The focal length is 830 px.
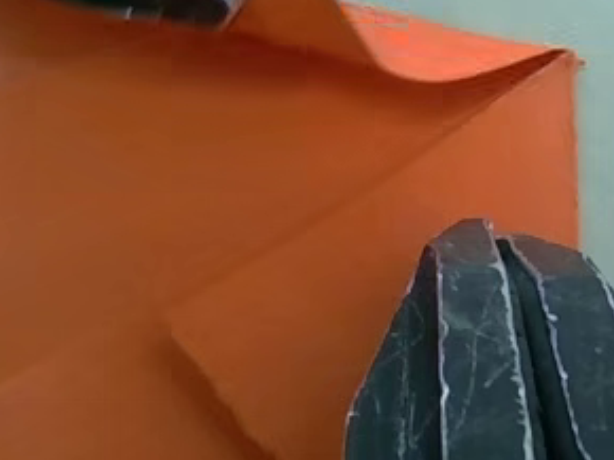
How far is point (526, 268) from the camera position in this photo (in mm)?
78

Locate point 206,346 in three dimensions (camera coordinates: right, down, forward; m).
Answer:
(-0.011, 0.013, 0.101)

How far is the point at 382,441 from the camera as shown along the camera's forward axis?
6.6 cm

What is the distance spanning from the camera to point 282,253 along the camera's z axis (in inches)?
4.31

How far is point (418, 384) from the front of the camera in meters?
0.068

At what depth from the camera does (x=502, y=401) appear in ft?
0.208

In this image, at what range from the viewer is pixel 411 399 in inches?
2.64

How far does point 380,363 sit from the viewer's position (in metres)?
0.073

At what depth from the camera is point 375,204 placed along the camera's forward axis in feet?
0.375

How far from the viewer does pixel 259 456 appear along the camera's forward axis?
0.095 meters

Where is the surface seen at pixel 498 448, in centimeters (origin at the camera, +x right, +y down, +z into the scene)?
(1.4, 1.6, 6.0)
